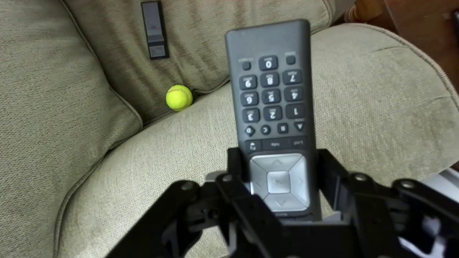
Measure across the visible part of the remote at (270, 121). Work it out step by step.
Actual size ≈ 4.3 cm
Edge pixels: (236, 124), (313, 119)
Size in pixels = sqrt((313 - 236)^2 + (124 - 119)^2) = 77 px
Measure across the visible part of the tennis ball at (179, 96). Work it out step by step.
Actual size ≈ 6.5 cm
Edge pixels: (166, 103), (190, 91)
Size in pixels = sqrt((190 - 166)^2 + (103 - 91)^2) = 27 px
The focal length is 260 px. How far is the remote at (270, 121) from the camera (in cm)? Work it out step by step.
Depth = focal length * actual size / size in pixels = 260 * 4.3 / 77 = 14.5 cm
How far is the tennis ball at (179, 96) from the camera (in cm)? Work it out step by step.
Depth = focal length * actual size / size in pixels = 260 * 6.5 / 27 = 62.6 cm
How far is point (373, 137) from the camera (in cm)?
37.9
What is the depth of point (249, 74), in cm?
14.9
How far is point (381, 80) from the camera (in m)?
0.387
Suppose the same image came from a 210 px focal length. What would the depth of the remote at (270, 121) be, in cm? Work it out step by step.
Depth = focal length * actual size / size in pixels = 210 * 4.3 / 77 = 11.7 cm
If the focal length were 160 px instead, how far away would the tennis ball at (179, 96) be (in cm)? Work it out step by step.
Depth = focal length * actual size / size in pixels = 160 * 6.5 / 27 = 38.5 cm
